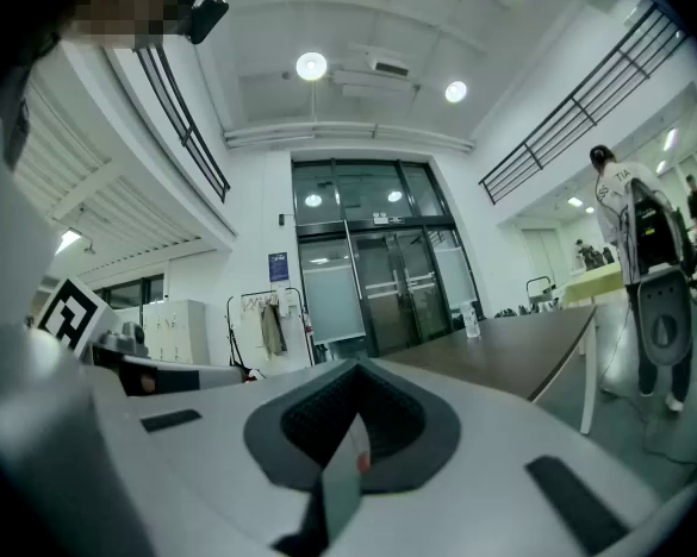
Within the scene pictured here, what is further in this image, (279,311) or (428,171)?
(428,171)

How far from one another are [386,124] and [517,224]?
158.70 inches

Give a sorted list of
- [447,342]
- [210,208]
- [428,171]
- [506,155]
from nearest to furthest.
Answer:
[447,342]
[210,208]
[506,155]
[428,171]

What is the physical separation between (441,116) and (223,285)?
571.4 centimetres

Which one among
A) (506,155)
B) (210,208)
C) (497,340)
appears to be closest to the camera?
(497,340)

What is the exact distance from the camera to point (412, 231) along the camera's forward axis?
3433mm

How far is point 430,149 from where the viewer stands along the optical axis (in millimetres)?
3750

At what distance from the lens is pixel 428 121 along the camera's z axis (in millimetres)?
3207

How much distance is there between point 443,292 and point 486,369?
9.931 ft

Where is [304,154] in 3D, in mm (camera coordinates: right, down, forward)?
(-978, -2692, 3385)

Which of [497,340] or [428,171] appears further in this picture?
[428,171]

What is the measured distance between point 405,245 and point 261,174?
3188mm

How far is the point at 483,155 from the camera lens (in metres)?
3.235

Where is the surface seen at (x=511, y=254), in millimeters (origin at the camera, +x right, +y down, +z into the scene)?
(3694, -541, 3180)

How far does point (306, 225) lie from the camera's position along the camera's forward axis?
315.4 centimetres

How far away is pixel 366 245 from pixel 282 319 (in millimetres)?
1931

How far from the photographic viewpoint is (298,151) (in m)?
3.302

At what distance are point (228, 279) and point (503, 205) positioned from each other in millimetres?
5584

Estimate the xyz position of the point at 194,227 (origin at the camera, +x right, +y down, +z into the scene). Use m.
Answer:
(-1.981, -0.637, 1.877)

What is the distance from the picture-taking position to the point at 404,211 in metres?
3.643

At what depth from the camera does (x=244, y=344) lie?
225.6 cm

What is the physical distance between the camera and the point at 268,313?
6.953 ft

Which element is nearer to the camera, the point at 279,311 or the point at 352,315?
the point at 279,311
